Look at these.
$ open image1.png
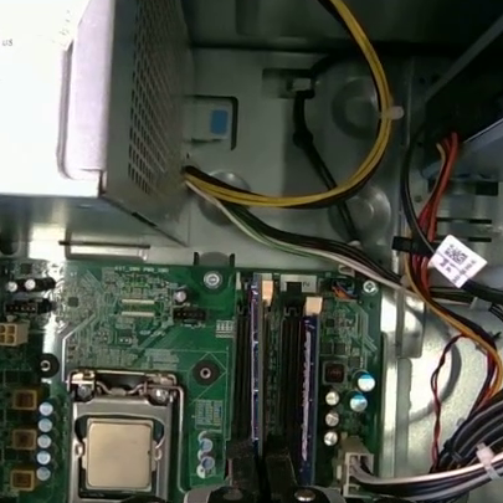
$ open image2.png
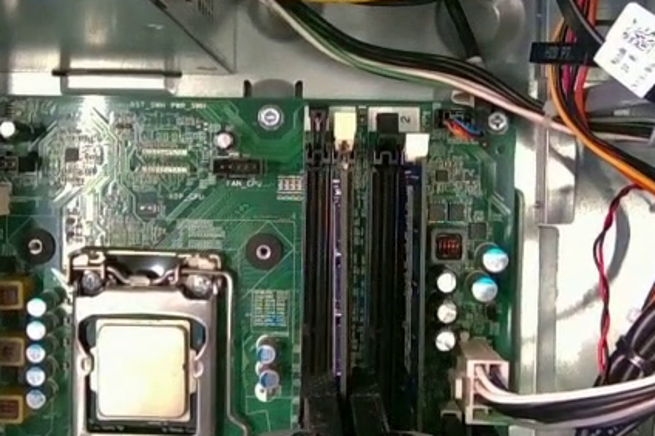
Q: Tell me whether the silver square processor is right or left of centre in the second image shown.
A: left
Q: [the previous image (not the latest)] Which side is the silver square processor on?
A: left
